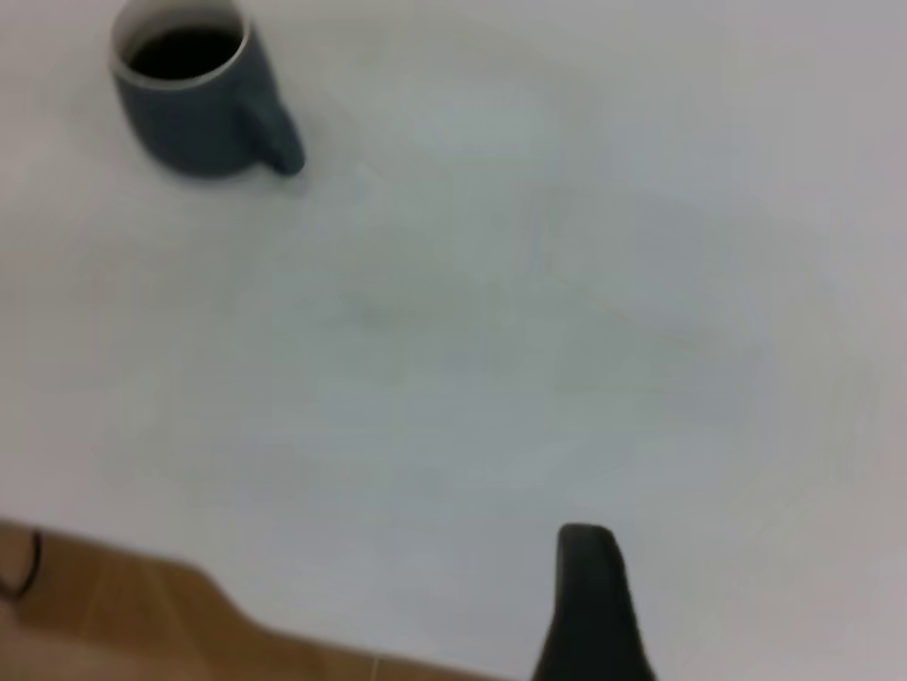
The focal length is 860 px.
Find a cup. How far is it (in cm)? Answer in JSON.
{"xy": [196, 88], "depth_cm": 50.0}
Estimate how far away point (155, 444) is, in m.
0.51
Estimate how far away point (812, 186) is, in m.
0.60
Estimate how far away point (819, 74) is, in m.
0.64
